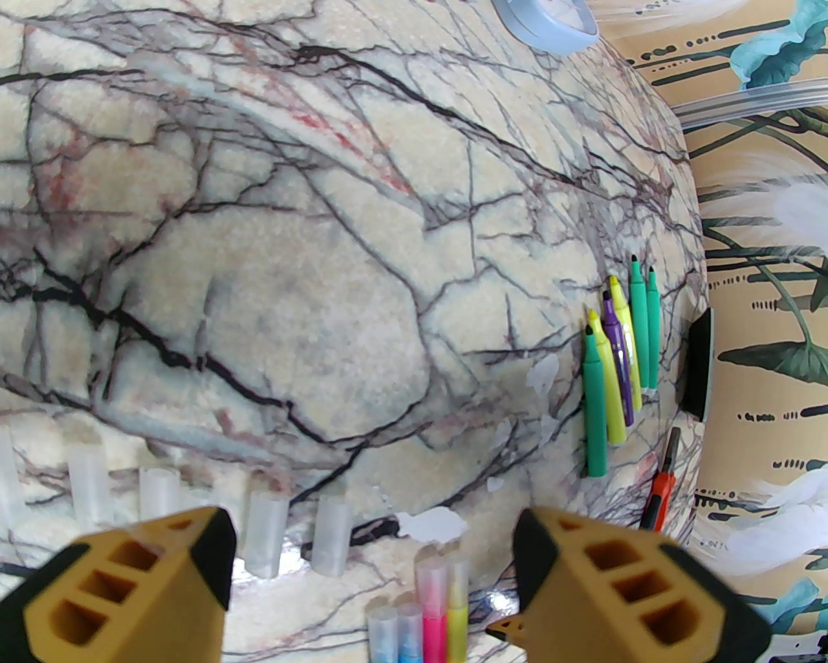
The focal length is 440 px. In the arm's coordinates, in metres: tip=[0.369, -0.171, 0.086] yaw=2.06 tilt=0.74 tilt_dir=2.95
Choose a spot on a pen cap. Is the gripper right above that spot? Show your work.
Pen cap: at (432, 572)
Spot straight below the gripper: (253, 450)
Offset right in the picture ≈ 0.087 m
Offset up in the picture ≈ -0.078 m
Picture right, in the arm's axes = (cos(yaw), sin(yaw)) = (cos(2.06), sin(2.06)) = (-0.470, 0.883)
Picture up, in the arm's axes = (-sin(yaw), cos(yaw)) = (-0.883, -0.470)
Move = offset right · picture right + offset up · picture up = 0.087 · (-0.470, 0.883) + (-0.078) · (-0.883, -0.470) = (0.028, 0.113) m
New position = tip + move = (0.369, -0.171) + (0.028, 0.113) = (0.397, -0.058) m
Distance to move = √(0.028² + 0.113²) = 0.116 m
Lined up (within 0.02 m)? 0.116 ≥ 0.02, so no
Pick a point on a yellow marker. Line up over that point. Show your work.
Yellow marker: at (616, 431)
Spot straight below the gripper: (253, 450)
Offset right in the picture ≈ 0.276 m
Offset up in the picture ≈ -0.029 m (as if seen from straight overhead; perspective puts the point's pixel above the landing spot)
Picture right, in the arm's axes = (cos(yaw), sin(yaw)) = (cos(2.06), sin(2.06)) = (-0.470, 0.883)
Picture up, in the arm's axes = (-sin(yaw), cos(yaw)) = (-0.883, -0.470)
Move = offset right · picture right + offset up · picture up = 0.276 · (-0.470, 0.883) + (-0.029) · (-0.883, -0.470) = (-0.104, 0.257) m
New position = tip + move = (0.369, -0.171) + (-0.104, 0.257) = (0.265, 0.086) m
Distance to move = √((-0.104)² + 0.257²) = 0.277 m
Lined up already (within 0.02 m)? 0.277 ≥ 0.02, so no
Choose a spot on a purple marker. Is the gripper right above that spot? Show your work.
Purple marker: at (610, 323)
Spot straight below the gripper: (253, 450)
Offset right in the picture ≈ 0.260 m
Offset up in the picture ≈ 0.056 m
Picture right, in the arm's axes = (cos(yaw), sin(yaw)) = (cos(2.06), sin(2.06)) = (-0.470, 0.883)
Picture up, in the arm's axes = (-sin(yaw), cos(yaw)) = (-0.883, -0.470)
Move = offset right · picture right + offset up · picture up = 0.260 · (-0.470, 0.883) + 0.056 · (-0.883, -0.470) = (-0.172, 0.203) m
New position = tip + move = (0.369, -0.171) + (-0.172, 0.203) = (0.197, 0.032) m
Distance to move = √((-0.172)² + 0.203²) = 0.266 m
Lined up (within 0.02 m)? 0.266 ≥ 0.02, so no
